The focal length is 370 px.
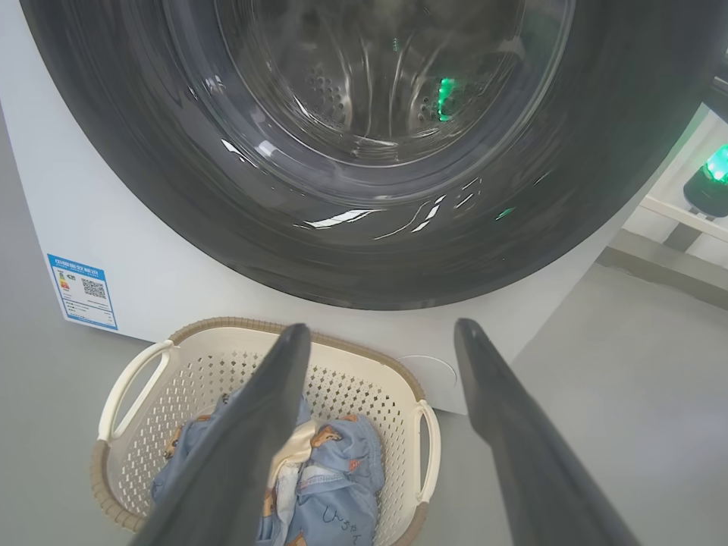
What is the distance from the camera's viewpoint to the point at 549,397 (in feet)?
2.226

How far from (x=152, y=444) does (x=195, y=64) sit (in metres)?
0.372

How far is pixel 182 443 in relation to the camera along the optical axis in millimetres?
428

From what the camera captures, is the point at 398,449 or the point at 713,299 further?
the point at 713,299

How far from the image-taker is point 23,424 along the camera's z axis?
42.7 cm

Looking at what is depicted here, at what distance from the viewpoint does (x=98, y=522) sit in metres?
0.372

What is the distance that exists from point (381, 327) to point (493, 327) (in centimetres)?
13.9

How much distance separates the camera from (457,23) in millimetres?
582

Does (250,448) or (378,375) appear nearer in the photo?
(250,448)

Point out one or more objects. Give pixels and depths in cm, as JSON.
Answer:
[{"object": "round black door", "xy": [378, 152], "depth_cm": 38.9}, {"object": "blue label", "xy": [83, 290], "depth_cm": 48.2}]

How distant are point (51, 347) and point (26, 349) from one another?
2.8 centimetres

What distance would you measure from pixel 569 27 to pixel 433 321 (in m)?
0.314

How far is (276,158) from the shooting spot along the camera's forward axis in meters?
0.365

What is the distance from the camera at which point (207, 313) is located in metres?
0.483

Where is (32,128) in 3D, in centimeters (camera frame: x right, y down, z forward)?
(-30.8, -13.5, 36.1)

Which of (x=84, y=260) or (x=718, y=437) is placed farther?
(x=718, y=437)

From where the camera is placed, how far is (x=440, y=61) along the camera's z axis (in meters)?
0.615

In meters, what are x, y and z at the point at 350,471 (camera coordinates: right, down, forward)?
(-0.014, 0.223, 0.405)
